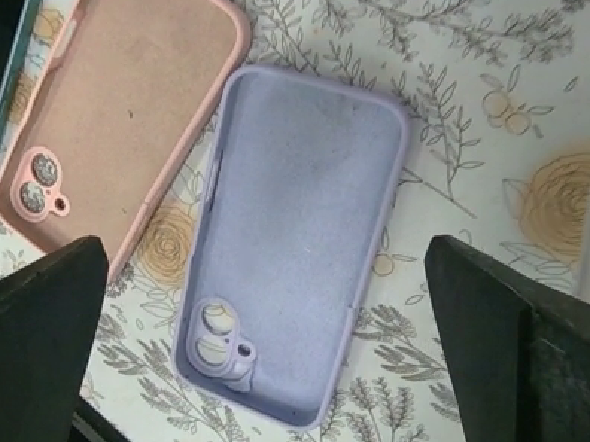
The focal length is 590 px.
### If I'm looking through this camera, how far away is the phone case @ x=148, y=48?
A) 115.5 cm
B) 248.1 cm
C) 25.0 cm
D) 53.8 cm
C)

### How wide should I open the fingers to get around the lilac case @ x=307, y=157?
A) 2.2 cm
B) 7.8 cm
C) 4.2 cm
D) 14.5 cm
B)

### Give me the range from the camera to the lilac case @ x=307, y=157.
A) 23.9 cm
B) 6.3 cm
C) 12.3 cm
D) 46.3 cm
A)

